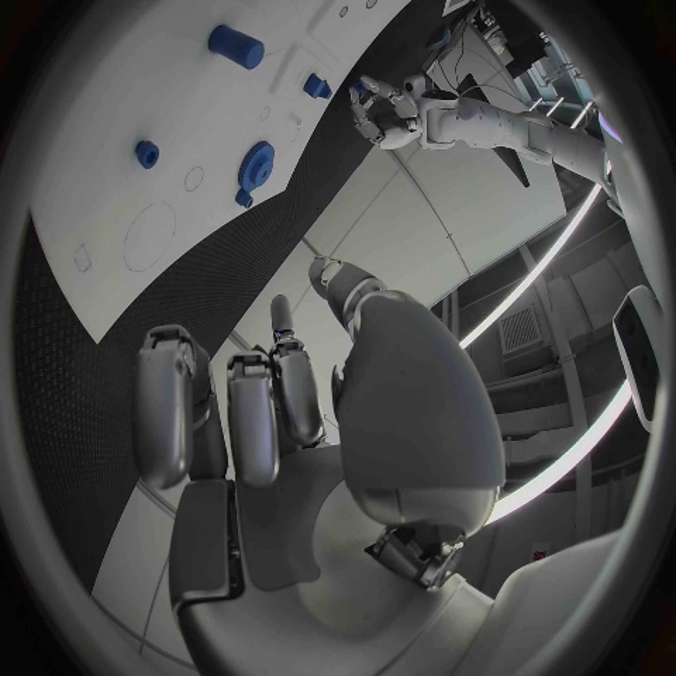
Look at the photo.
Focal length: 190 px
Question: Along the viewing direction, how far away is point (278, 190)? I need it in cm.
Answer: Point (278, 190) has a depth from the camera of 34.7 centimetres.

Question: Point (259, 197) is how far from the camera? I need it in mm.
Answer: Point (259, 197) lies at roughly 301 millimetres from the camera.

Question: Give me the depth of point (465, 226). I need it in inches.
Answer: The range from the camera to point (465, 226) is 44.3 inches.

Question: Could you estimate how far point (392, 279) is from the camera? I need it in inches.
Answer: The camera is separated from point (392, 279) by 56.7 inches.

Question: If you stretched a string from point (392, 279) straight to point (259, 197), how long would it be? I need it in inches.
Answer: The real-world distance between point (392, 279) and point (259, 197) is approximately 51.1 inches.

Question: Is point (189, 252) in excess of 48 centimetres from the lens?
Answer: No.

